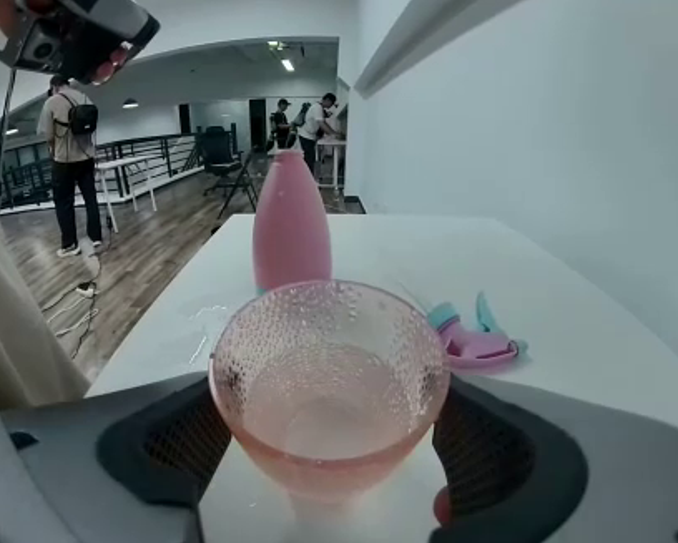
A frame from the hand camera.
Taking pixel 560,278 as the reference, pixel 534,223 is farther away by 16.4 cm.
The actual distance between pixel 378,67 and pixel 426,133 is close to 117.1 cm.
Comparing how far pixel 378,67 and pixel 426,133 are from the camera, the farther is pixel 378,67.
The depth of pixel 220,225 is 260.4 cm.
